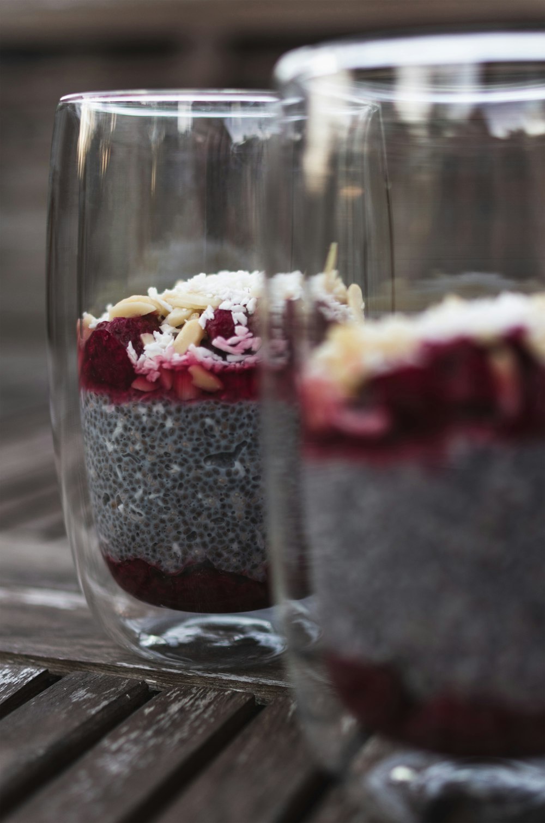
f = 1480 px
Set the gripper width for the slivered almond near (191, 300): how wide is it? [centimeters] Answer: 0.4 centimetres
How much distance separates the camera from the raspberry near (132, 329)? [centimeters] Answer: 35.9 centimetres
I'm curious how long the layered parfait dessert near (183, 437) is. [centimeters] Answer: 8.1 centimetres
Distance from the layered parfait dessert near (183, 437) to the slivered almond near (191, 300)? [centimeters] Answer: 3.3 centimetres
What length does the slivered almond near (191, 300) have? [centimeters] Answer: 1.4 centimetres
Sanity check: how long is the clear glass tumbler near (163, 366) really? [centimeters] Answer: 14.2 centimetres
